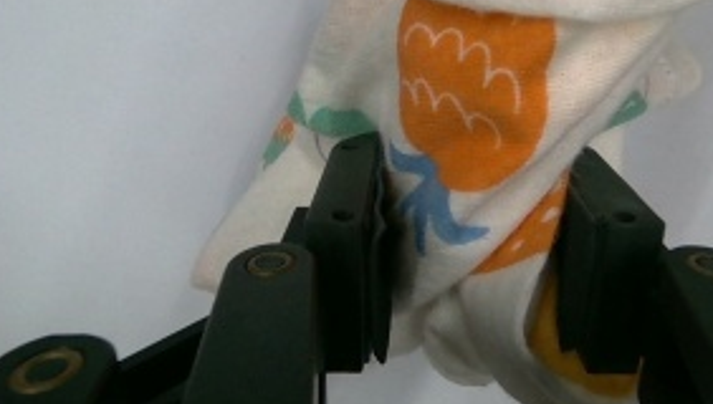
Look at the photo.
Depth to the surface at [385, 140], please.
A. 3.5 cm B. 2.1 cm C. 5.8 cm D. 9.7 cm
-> D
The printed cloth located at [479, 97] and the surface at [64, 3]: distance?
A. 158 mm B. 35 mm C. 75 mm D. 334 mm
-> A
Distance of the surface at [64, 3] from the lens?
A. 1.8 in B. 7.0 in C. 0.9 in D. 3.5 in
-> B
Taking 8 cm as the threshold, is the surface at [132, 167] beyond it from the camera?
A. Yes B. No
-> A
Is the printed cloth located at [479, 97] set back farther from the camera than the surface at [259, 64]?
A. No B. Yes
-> A
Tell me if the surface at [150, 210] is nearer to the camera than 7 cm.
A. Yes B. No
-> B
